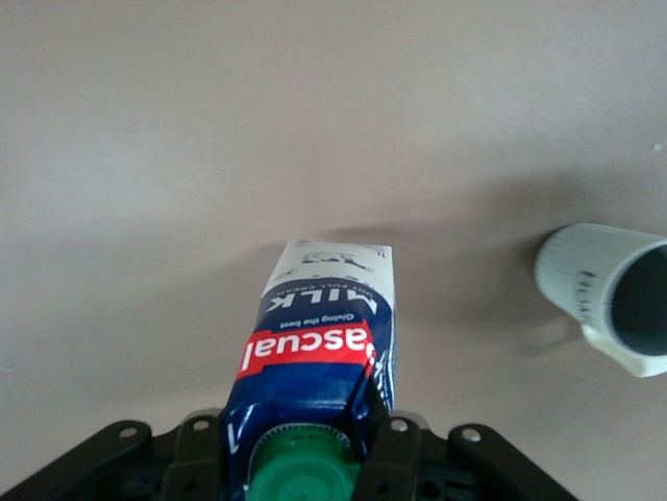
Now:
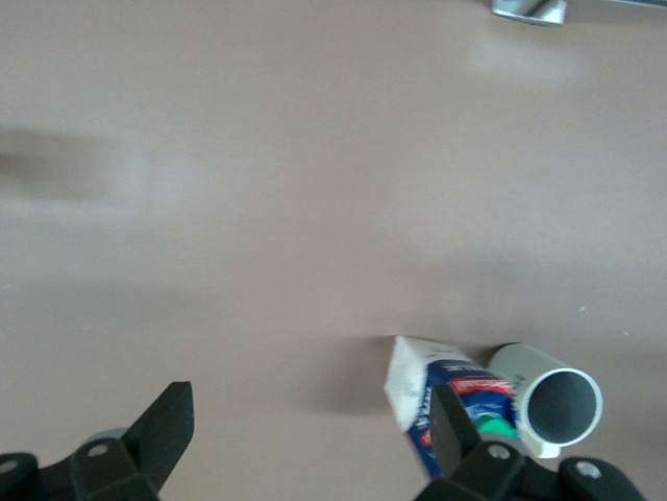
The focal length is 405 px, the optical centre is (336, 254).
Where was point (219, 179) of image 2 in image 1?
[84, 120]
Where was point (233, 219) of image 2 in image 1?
[126, 171]
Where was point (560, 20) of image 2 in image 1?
out of view
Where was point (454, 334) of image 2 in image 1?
[477, 237]
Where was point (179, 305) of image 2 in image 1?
[103, 304]
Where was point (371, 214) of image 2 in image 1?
[310, 102]
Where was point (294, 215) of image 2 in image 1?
[204, 139]
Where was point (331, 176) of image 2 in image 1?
[236, 65]
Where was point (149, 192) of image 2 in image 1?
[2, 169]
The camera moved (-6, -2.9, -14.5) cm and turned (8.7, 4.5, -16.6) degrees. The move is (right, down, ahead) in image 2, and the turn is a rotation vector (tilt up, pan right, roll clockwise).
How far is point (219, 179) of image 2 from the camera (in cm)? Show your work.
Same point in image 1: (84, 120)
Lens distortion: small
Without the rotation = (84, 120) rotated by (-8.7, -4.5, 16.6) degrees = (94, 110)
Shift in x = 94 - 219 = -125 px
Pixels from centre = 94 - 336 = -242 px
Depth = (focal length * move right - pixels from centre * move ahead) / shift = (405 * (-6) - (-242) * (-14.5)) / (-125) = (-2430 - 3509) / (-125) = -5939 / (-125) = 47.5 cm
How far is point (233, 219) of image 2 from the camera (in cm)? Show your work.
Same point in image 1: (126, 171)
Lens distortion: small
Without the rotation = (126, 171) rotated by (-8.7, -4.5, 16.6) degrees = (116, 169)
Shift in x = 116 - 233 = -117 px
Pixels from centre = 116 - 336 = -220 px
Depth = (focal length * move right - pixels from centre * move ahead) / shift = (405 * (-6) - (-220) * (-14.5)) / (-117) = (-2430 - 3190) / (-117) = -5620 / (-117) = 48.0 cm
